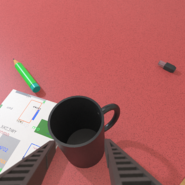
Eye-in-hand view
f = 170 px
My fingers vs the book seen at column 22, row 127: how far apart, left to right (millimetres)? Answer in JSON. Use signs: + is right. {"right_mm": -118}
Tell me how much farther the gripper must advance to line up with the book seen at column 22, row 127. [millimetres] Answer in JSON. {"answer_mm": 184}
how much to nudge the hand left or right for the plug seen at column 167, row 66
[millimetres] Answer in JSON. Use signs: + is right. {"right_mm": 181}
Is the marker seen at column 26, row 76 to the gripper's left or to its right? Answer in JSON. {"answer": "left"}
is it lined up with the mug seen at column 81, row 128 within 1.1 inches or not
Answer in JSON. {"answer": false}
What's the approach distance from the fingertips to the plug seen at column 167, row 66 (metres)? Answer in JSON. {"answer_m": 0.273}
